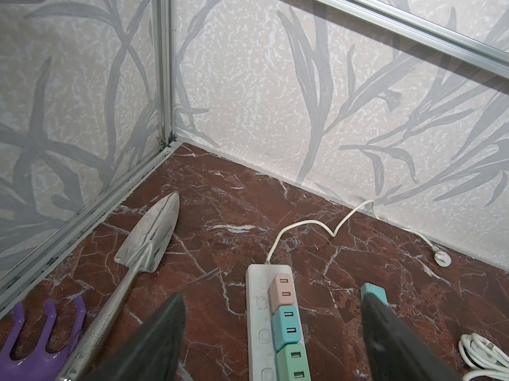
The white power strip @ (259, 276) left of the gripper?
yes
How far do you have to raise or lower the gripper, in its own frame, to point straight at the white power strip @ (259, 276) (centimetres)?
22.2 cm down
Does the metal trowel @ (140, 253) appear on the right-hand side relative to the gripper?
no
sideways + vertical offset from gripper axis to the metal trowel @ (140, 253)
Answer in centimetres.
21.3 cm left / 18.0 cm down
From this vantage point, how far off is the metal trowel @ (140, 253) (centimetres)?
36.5 cm
